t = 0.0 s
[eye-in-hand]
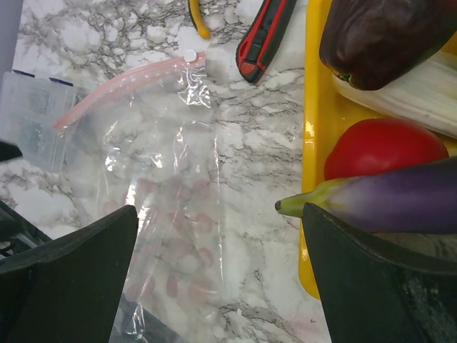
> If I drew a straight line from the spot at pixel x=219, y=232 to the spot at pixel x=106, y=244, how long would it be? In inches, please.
Somewhere around 8.9 inches.
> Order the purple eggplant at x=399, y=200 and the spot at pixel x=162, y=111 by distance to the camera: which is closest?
That would be the purple eggplant at x=399, y=200.
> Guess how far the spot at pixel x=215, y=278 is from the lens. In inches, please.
Roughly 13.0 inches.
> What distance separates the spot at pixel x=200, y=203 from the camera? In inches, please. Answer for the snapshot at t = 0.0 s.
About 13.5 inches from the camera.
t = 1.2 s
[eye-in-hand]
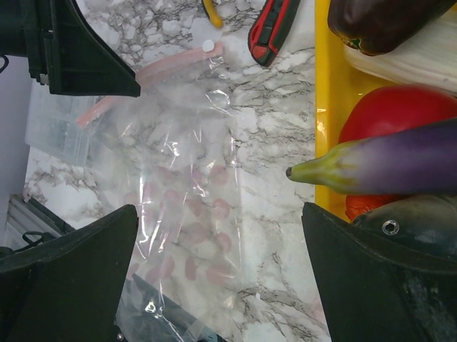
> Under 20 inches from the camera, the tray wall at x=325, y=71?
Yes
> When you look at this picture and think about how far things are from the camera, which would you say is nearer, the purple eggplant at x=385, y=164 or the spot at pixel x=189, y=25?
The purple eggplant at x=385, y=164, I think.
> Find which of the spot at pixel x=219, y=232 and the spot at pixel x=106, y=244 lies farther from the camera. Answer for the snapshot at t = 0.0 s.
The spot at pixel x=219, y=232, by depth.
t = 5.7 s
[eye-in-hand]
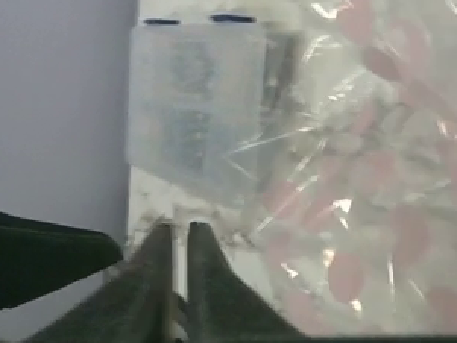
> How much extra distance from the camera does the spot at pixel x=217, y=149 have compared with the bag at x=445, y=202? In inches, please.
Something like 7.0 inches.
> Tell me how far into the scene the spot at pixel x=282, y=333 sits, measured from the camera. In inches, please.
The camera is 3.2 inches from the spot at pixel x=282, y=333.
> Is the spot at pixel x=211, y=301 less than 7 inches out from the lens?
Yes
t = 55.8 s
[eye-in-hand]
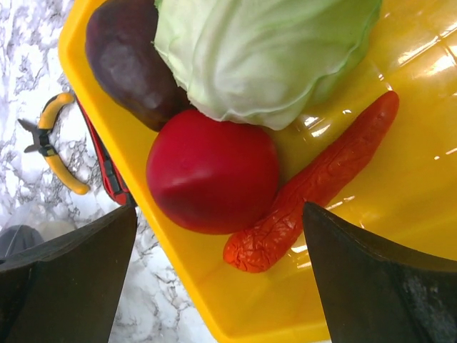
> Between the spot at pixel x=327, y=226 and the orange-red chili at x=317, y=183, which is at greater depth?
It's the orange-red chili at x=317, y=183.
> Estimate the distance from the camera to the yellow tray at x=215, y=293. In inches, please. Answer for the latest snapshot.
7.3 inches, roughly.
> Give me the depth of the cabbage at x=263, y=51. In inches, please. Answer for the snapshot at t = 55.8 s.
Maybe 3.9 inches.
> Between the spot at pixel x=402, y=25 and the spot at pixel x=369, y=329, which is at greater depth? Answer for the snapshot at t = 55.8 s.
The spot at pixel x=402, y=25 is the more distant one.
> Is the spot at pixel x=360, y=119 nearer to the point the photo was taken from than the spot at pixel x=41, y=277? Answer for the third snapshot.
No
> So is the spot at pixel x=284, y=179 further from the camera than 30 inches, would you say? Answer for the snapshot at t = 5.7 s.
No
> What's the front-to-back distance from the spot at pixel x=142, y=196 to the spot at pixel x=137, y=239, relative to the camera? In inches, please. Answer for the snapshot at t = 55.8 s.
About 4.6 inches further away.
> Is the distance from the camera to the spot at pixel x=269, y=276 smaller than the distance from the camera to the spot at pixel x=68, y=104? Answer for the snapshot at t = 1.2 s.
Yes
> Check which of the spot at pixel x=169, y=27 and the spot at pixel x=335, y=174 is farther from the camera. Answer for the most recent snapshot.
The spot at pixel x=335, y=174 is the farther one.
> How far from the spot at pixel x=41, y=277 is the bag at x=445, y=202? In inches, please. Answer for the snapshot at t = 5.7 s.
It's about 8.6 inches.
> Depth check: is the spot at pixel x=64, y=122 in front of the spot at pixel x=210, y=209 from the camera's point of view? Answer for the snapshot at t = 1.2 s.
No
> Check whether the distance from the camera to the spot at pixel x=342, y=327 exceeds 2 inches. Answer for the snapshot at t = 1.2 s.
Yes
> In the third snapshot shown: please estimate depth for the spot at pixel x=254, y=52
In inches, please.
Looks like 17.2 inches.
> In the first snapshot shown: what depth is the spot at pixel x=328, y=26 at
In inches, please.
It's about 7.2 inches away.
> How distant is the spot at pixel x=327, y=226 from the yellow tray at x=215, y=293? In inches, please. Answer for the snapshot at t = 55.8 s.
Looks like 4.2 inches.
